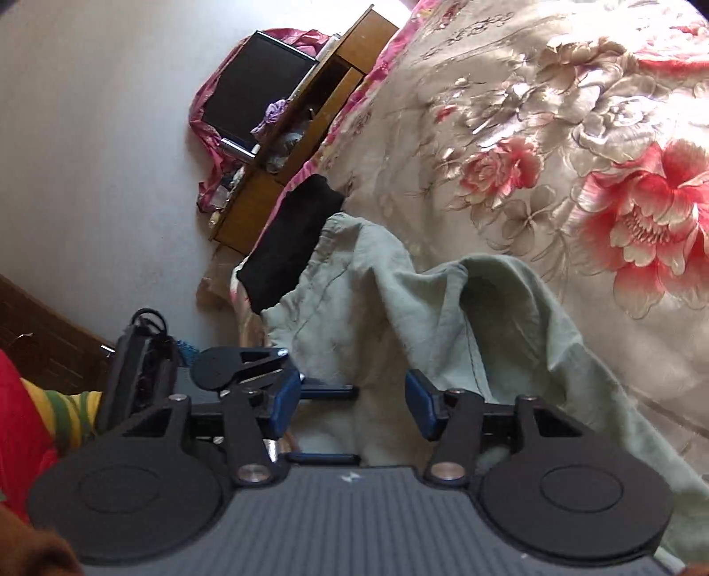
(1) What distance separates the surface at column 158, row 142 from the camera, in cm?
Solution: Roughly 144.7 centimetres.
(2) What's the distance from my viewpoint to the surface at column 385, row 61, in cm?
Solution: Roughly 78.1 centimetres.
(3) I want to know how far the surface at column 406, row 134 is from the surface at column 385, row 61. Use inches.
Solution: Roughly 24.3 inches.
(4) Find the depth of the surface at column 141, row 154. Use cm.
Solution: Roughly 143.5 centimetres.
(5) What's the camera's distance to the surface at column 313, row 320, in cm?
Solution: Roughly 32.9 centimetres.
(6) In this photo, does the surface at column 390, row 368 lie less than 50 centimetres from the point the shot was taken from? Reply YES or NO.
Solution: YES.
